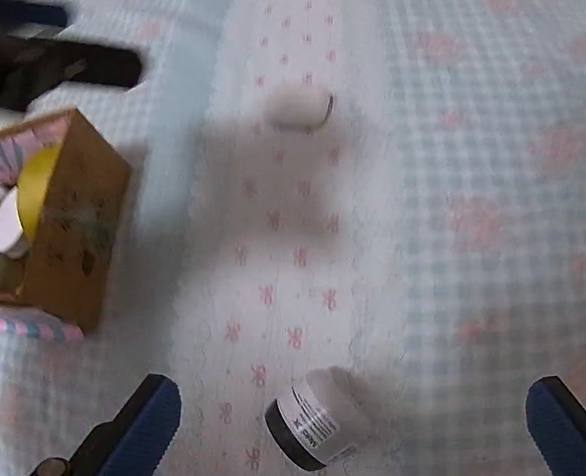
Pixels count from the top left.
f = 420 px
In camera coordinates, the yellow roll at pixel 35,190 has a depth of 27.6cm.
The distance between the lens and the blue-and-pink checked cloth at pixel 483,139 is 29.8cm.
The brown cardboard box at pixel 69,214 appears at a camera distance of 28.8cm.
